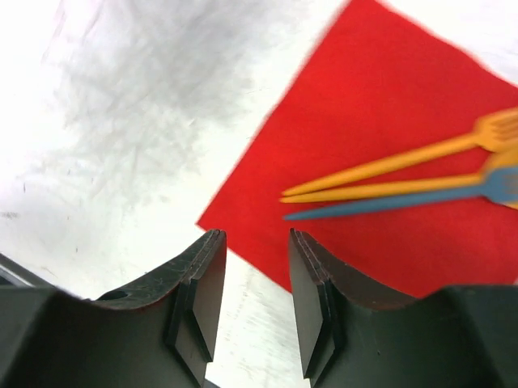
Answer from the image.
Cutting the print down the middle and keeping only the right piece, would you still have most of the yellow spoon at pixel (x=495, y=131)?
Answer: yes
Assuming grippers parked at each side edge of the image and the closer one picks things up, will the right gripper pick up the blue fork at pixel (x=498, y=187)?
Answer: yes
